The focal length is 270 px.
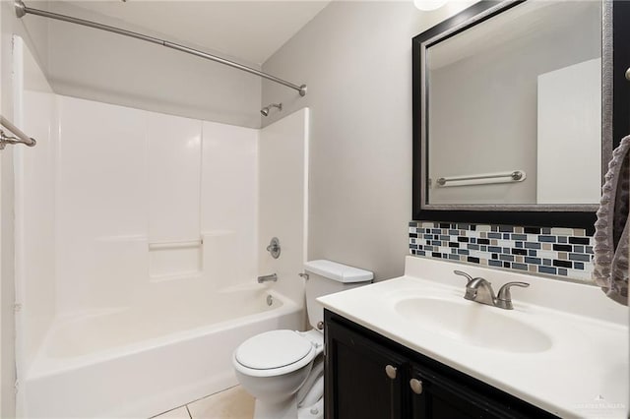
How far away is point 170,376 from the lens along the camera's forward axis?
1.49m

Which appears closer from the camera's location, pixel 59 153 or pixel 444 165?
pixel 444 165

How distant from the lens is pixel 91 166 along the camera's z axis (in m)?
1.88

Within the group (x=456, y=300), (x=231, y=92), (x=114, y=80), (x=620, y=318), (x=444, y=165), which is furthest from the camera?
(x=231, y=92)

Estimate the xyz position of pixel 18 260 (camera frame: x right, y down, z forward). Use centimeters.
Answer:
(-131, 22, 118)

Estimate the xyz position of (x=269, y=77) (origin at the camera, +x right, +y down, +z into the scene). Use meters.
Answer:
(-0.33, -0.95, 1.91)

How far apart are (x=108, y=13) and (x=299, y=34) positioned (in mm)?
1382

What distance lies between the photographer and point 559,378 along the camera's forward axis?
53 cm

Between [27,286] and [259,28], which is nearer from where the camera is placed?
[27,286]

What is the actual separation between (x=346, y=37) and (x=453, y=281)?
58.6 inches

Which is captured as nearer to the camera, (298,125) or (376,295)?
(376,295)

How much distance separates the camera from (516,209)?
0.94 meters

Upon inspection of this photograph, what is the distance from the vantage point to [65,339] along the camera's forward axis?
1.66m

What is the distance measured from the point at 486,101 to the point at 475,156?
216 millimetres

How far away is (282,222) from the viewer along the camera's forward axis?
222 cm

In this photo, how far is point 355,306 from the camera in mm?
907

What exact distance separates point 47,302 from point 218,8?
2.15 m

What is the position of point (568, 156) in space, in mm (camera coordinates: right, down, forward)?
(813, -169, 857)

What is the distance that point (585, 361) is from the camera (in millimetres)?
583

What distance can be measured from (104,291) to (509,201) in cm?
248

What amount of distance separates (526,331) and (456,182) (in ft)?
1.93

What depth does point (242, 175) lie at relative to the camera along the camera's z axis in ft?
8.29

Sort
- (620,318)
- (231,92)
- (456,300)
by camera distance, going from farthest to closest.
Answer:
(231,92) → (456,300) → (620,318)
